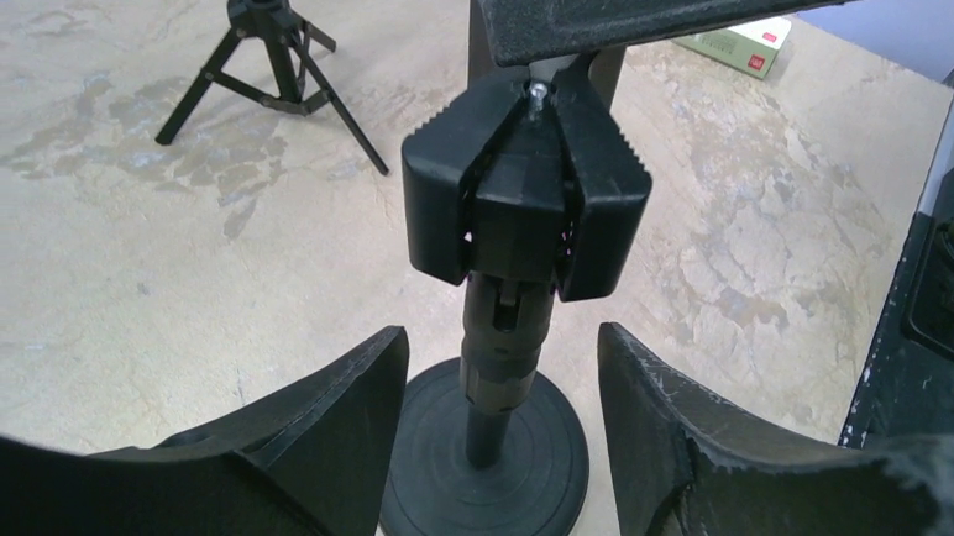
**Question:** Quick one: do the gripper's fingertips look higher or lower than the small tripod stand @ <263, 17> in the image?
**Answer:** lower

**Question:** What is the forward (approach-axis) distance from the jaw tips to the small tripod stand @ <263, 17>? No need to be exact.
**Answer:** 238 mm

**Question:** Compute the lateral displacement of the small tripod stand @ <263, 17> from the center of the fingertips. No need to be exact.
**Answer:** 156 mm to the left

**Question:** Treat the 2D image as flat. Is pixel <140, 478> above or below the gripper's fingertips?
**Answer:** below

